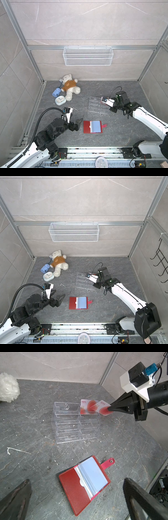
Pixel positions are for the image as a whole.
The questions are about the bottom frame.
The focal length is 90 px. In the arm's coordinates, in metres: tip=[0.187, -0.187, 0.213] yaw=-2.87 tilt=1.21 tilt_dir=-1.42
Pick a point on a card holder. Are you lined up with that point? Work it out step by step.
Card holder: pixel (75, 487)
Spot straight below the gripper: (52, 507)
Offset right in the image ~ 0.056 m
Offset up in the image ~ 0.045 m
Image right, in the arm's axes = (cos(yaw), sin(yaw)) = (cos(-2.87), sin(-2.87)) = (-0.963, -0.268)
Image up, in the arm's axes = (-sin(yaw), cos(yaw)) = (0.268, -0.963)
Move = offset right * image right + offset up * image up = 0.056 * (-0.963, -0.268) + 0.045 * (0.268, -0.963) = (-0.042, -0.058) m
Goal = tip + move = (0.187, -0.187) + (-0.042, -0.058) = (0.145, -0.245) m
Length of the move = sqrt((-0.042)**2 + (-0.058)**2) = 0.072 m
Lined up (within 0.02 m)? 0.072 >= 0.02, so no
